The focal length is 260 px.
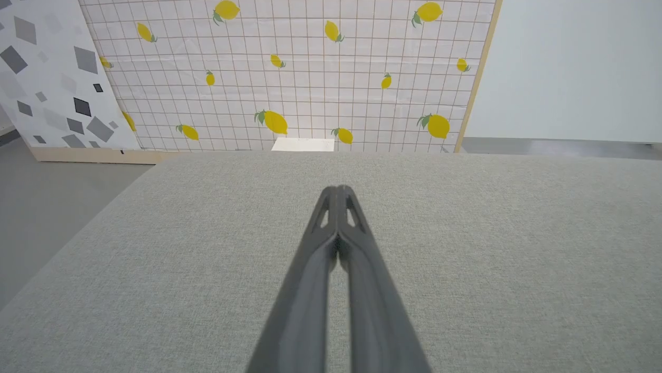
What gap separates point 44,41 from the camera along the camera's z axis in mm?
773

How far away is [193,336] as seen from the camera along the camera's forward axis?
0.206 m

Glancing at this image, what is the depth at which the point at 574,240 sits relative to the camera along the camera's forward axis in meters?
0.277

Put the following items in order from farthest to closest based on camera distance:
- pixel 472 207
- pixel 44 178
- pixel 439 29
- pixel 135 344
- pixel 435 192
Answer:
pixel 44 178 → pixel 439 29 → pixel 435 192 → pixel 472 207 → pixel 135 344

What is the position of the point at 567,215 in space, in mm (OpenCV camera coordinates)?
(291, 35, 311)

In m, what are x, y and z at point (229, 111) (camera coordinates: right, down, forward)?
(-0.372, -0.275, 0.919)

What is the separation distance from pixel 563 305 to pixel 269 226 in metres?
0.291

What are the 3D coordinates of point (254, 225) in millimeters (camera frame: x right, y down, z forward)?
(-89, 45, 300)

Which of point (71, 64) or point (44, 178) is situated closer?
point (71, 64)

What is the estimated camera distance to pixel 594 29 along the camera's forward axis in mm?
838

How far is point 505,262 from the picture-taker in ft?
0.842

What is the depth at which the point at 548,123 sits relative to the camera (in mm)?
1058

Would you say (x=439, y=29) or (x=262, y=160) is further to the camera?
(x=439, y=29)

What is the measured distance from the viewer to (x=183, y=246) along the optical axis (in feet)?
0.915

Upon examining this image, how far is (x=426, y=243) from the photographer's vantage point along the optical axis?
27.5cm

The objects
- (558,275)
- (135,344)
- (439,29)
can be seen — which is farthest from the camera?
(439,29)

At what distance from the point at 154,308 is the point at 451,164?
0.423 metres

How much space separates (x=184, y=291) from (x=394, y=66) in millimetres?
818

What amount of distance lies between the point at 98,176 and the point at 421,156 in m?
1.287

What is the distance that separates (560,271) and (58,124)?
156.6 cm

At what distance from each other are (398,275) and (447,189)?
164 millimetres

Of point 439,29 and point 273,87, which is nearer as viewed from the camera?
point 439,29

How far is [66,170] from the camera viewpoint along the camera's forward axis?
3.547ft
